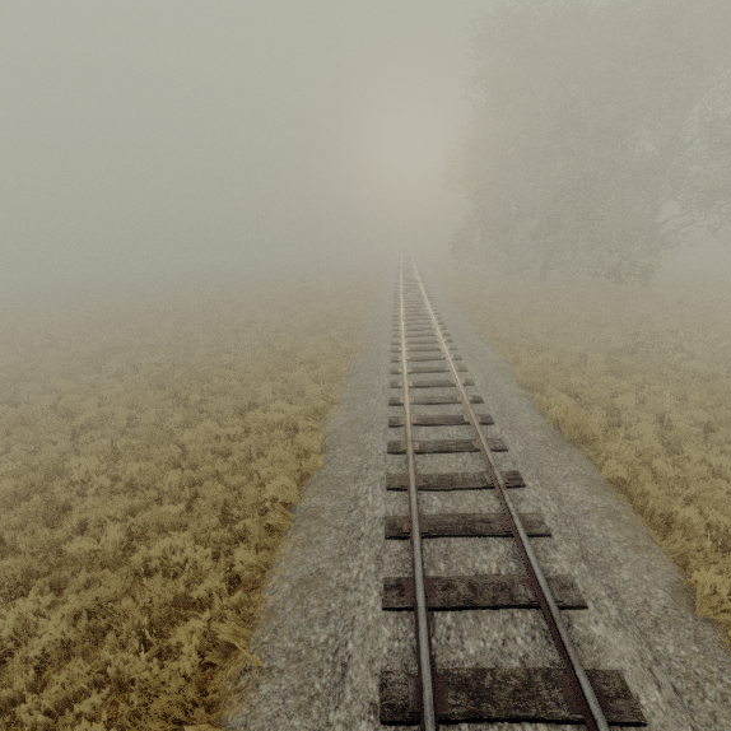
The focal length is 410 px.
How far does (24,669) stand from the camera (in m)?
5.23

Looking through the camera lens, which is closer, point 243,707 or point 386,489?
point 243,707

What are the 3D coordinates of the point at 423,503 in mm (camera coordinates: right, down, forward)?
(1007, 2381, 7012)

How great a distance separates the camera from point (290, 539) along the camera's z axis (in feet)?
22.5

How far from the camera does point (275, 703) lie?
4.36 m

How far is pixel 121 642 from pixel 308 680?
9.02 ft

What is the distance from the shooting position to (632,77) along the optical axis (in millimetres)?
20266

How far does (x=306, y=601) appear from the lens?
5514mm

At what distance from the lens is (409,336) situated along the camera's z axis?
57.2 ft

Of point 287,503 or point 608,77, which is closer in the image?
point 287,503

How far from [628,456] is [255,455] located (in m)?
8.28

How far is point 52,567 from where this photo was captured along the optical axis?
715 centimetres

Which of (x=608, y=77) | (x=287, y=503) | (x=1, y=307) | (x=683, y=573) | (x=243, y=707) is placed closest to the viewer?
(x=243, y=707)

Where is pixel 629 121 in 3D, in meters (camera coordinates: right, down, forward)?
(15.25, -14.05, 22.96)

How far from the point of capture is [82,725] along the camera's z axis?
14.4ft

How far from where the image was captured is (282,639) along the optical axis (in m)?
5.04

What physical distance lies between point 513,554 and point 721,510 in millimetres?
3843

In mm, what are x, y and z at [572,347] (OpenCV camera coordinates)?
(7883, -703, 15263)

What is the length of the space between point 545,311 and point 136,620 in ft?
71.6

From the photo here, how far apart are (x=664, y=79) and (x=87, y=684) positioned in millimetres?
28659

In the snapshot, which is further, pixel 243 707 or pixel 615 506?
pixel 615 506

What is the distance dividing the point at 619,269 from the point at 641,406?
15.9m

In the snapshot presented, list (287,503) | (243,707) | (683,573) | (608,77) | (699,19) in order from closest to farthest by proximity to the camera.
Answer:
(243,707) < (683,573) < (287,503) < (699,19) < (608,77)
